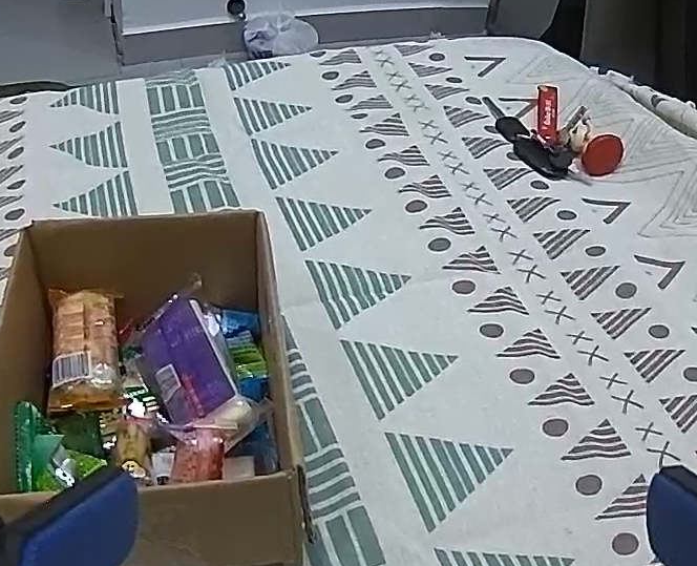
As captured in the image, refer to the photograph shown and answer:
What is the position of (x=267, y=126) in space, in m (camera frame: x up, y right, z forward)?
(0.147, -0.077, 0.724)

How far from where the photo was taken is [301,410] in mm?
485

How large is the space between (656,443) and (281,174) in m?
0.380

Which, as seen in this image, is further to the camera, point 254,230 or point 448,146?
point 448,146

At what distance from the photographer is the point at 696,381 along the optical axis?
1.687ft

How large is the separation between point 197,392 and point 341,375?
4.79 inches

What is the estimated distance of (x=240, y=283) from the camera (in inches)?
19.91

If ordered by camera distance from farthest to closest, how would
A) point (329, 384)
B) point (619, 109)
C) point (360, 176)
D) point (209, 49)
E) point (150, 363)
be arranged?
point (209, 49)
point (619, 109)
point (360, 176)
point (329, 384)
point (150, 363)

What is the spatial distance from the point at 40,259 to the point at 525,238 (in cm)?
37.4

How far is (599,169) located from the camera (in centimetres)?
69.4

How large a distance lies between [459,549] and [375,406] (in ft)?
0.365

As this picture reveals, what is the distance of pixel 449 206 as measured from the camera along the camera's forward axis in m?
0.651

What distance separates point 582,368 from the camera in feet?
1.731

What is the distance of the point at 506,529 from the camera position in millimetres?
429

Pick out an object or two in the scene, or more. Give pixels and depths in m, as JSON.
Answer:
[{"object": "bed", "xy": [509, 321], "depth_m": 0.559}, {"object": "cardboard box", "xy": [152, 384], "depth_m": 0.446}]

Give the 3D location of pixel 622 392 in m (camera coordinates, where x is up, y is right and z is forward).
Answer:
(-0.075, 0.188, 0.511)

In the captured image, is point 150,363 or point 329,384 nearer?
point 150,363

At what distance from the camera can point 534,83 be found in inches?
31.45
